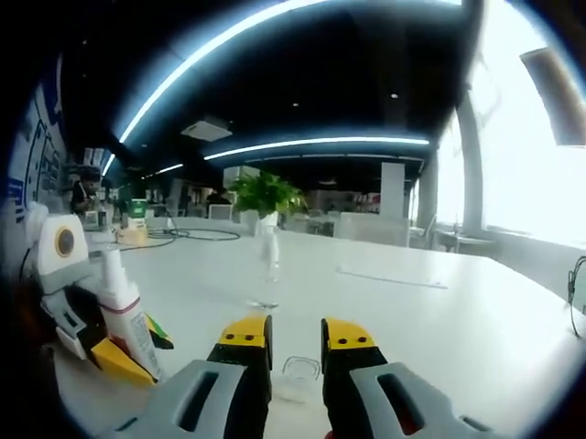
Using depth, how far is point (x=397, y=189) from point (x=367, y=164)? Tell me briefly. Looks like 105 centimetres.
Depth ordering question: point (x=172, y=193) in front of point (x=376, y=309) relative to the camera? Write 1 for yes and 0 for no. 0
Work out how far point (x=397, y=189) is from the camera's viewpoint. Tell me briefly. 455 centimetres or so.
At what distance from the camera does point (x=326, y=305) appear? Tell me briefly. Around 29 centimetres.
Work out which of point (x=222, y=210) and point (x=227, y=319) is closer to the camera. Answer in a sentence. Point (x=227, y=319) is the nearer one.
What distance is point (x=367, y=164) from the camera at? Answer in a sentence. Point (x=367, y=164) sits about 482 centimetres away.
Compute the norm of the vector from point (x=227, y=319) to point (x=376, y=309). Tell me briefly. roughly 22 centimetres
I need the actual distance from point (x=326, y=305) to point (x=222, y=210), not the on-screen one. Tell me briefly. About 318 centimetres, straight-line.
